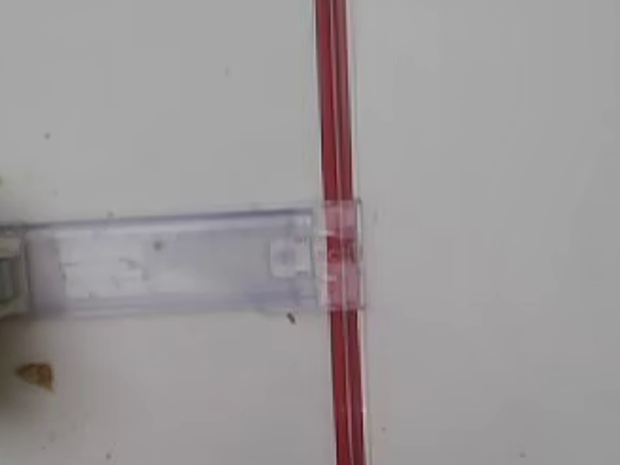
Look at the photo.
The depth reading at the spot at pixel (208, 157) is thirty-two centimetres.
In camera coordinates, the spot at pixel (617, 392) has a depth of thirty-three centimetres.
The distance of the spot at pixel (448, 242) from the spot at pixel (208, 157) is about nine centimetres.
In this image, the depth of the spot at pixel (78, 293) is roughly thirty-two centimetres.
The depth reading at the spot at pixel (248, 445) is thirty-three centimetres.
